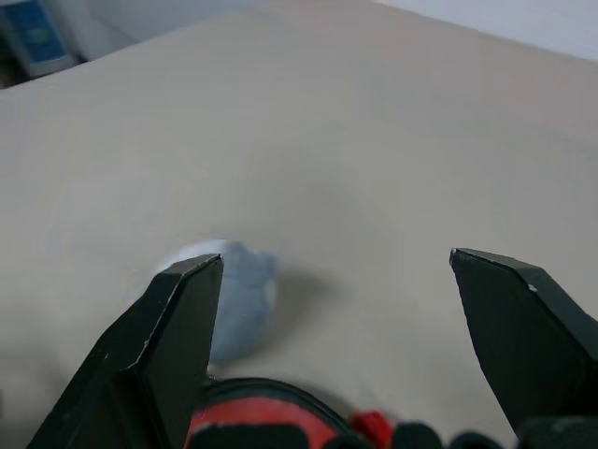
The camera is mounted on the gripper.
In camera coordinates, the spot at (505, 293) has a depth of 0.078 m.
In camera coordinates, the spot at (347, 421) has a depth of 0.216 m.
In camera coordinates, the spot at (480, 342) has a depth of 0.089 m.
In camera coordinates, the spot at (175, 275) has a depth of 0.078 m.
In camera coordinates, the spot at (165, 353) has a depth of 0.065 m.
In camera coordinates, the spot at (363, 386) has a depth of 0.228 m.
